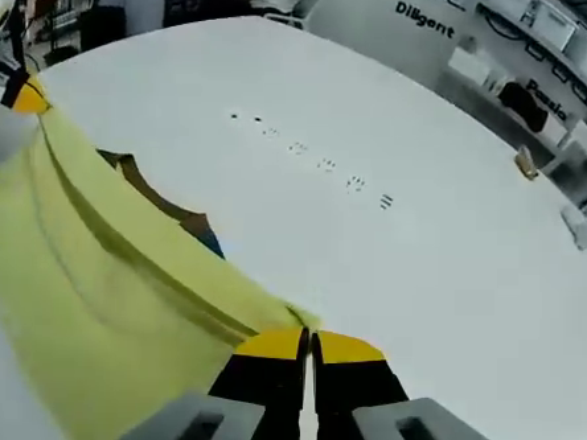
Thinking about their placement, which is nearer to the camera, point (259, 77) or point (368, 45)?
point (259, 77)

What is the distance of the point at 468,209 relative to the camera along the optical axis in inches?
13.91

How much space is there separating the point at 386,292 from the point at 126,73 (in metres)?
0.52

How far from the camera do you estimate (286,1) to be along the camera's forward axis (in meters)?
1.53

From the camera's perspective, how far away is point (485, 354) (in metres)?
0.21

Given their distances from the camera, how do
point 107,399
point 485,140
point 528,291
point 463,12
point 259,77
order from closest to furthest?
1. point 107,399
2. point 528,291
3. point 259,77
4. point 485,140
5. point 463,12

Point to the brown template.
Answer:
[161, 201]

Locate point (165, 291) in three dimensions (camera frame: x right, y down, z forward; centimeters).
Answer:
(-9.1, 5.2, 18.1)

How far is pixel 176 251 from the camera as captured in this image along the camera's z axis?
0.19 m

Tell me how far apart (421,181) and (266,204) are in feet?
0.75

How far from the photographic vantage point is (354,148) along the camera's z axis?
370mm

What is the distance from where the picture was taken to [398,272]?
25.5cm

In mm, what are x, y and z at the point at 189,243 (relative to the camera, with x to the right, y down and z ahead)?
(-78, 19, 201)

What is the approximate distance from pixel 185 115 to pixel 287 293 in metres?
0.27

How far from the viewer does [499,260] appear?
301 mm

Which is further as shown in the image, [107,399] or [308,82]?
[308,82]

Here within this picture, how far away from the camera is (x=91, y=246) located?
0.18 m

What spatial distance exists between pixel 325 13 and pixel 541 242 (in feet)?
8.13
